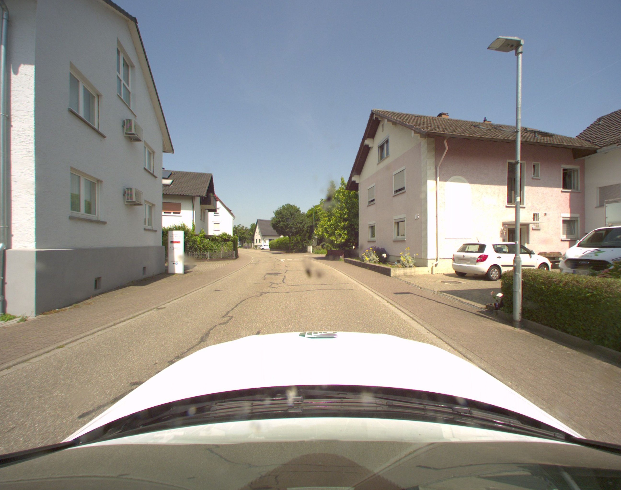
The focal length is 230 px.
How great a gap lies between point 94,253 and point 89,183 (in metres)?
2.33

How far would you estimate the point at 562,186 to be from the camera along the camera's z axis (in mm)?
14593

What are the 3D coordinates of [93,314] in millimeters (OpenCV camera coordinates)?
(-5018, 1581, 5267)

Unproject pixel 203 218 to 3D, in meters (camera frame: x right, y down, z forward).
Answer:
(-14.71, -3.31, 30.61)

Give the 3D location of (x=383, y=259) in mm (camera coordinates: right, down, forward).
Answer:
(4222, 943, 14275)

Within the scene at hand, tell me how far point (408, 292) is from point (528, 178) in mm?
10681

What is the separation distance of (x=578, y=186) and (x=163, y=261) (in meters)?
23.3

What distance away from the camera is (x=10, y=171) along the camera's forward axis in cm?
497

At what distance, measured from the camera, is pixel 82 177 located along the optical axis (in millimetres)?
6734

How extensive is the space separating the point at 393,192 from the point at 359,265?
4.92 meters

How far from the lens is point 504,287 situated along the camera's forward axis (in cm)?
444

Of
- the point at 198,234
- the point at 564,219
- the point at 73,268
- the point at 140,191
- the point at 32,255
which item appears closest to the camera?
the point at 32,255

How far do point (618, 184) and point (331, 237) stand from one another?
16.5 m

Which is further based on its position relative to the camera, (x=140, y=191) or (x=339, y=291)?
(x=140, y=191)

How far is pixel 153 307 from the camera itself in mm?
6002

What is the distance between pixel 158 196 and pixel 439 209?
47.4ft

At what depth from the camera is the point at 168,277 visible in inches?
441

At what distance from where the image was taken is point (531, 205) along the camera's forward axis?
476 inches

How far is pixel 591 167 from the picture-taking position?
12.5 m

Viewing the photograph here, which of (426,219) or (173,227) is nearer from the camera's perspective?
(426,219)

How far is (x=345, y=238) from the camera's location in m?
19.8

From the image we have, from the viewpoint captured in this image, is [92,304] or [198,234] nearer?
[92,304]

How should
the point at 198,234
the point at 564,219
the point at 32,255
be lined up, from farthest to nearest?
the point at 198,234
the point at 564,219
the point at 32,255
